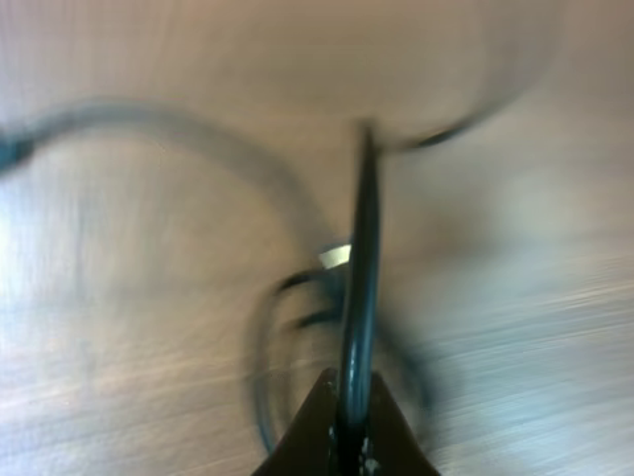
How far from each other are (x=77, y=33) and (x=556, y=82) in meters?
0.270

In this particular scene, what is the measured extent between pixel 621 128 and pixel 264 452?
31.7 centimetres

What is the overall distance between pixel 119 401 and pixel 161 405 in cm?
2.0

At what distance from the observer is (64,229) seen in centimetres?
20.3

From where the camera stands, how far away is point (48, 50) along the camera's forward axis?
194 millimetres

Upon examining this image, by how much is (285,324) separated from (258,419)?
0.179ft

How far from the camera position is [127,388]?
21.7 cm

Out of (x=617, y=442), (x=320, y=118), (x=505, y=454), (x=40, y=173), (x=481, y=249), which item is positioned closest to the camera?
(x=40, y=173)

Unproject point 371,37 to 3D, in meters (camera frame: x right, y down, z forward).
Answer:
(0.030, -0.108, 0.230)

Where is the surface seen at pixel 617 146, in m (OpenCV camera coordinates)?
(0.214, -0.066, 0.285)

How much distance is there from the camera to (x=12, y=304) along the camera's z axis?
0.201 meters

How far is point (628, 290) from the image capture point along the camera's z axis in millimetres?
304

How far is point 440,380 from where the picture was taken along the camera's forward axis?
0.266m

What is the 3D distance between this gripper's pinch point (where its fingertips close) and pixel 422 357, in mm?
180

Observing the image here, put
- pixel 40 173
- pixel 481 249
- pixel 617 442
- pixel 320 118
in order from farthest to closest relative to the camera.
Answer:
pixel 617 442, pixel 481 249, pixel 320 118, pixel 40 173

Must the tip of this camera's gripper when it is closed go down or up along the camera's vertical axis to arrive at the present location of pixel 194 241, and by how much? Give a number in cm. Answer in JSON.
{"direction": "up", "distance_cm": 3.2}

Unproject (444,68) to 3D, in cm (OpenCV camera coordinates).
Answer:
(7.4, -9.9, 24.3)

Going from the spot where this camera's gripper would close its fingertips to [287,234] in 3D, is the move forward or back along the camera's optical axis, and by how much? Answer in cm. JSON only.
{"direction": "forward", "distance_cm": 13.5}

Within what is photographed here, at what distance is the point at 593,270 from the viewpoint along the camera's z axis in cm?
29.2

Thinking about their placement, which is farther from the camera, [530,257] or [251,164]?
[530,257]

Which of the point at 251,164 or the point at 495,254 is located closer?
the point at 251,164

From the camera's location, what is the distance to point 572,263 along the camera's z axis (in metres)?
0.285

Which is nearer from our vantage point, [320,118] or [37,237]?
[37,237]

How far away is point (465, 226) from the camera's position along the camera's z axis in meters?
0.259

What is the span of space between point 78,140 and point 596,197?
1.034 feet

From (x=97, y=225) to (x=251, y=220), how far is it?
0.070 meters

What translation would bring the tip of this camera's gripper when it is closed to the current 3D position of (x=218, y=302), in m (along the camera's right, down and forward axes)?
(-0.057, -0.001, 0.130)
